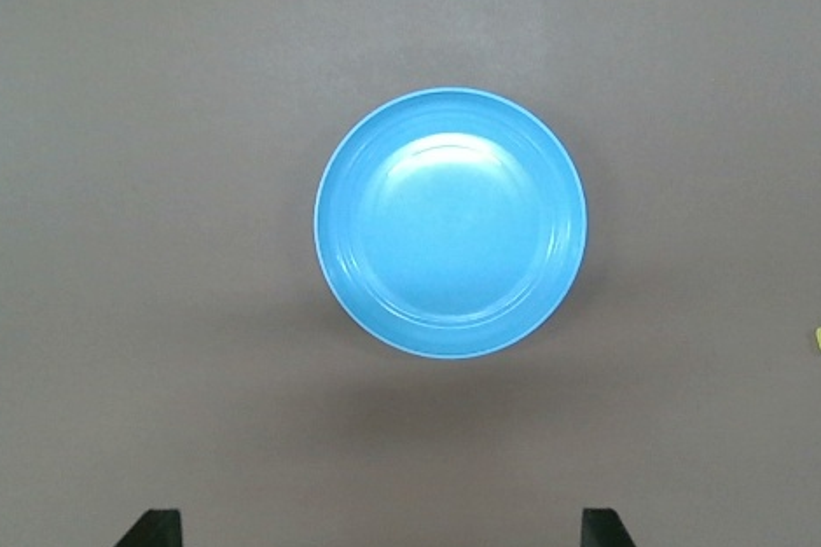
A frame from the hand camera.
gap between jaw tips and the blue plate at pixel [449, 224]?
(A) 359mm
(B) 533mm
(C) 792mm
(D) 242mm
(A)
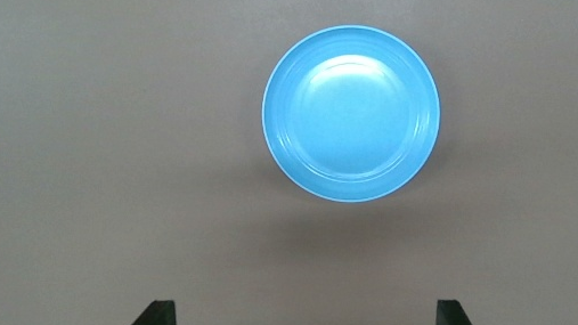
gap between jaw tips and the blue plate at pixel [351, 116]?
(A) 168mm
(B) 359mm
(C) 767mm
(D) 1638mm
(B)
